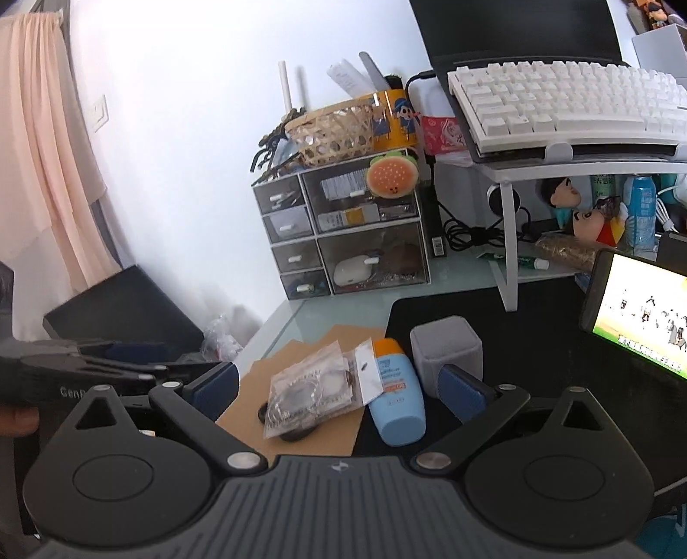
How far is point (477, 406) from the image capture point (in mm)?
91

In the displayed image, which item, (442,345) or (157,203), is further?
(157,203)

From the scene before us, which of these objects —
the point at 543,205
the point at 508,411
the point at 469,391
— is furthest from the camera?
the point at 543,205

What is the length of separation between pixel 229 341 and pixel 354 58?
0.610m

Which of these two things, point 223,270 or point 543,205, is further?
point 223,270

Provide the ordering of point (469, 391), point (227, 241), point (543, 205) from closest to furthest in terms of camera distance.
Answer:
point (469, 391) → point (543, 205) → point (227, 241)

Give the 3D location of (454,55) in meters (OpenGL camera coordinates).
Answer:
(0.162, 0.328, -0.365)

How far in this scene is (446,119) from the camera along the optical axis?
37.1cm

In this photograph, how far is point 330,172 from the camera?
1.339 feet

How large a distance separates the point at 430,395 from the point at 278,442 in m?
0.129

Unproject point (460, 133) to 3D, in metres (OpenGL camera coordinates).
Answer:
(0.159, 0.201, -0.387)

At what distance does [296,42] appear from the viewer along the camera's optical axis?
1.502ft

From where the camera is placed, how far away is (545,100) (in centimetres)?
23.0

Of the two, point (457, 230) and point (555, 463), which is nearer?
point (555, 463)

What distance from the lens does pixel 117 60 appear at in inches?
20.90

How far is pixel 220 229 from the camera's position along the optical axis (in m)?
0.669

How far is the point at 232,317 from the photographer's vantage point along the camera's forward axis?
0.767 m

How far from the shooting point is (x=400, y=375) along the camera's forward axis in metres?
0.240

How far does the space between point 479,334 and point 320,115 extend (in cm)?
30.0

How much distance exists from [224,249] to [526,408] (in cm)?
70.2

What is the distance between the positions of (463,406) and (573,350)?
206 millimetres

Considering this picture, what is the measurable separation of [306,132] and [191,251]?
488 mm

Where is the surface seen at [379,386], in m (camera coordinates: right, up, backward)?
(0.027, -0.081, -0.234)
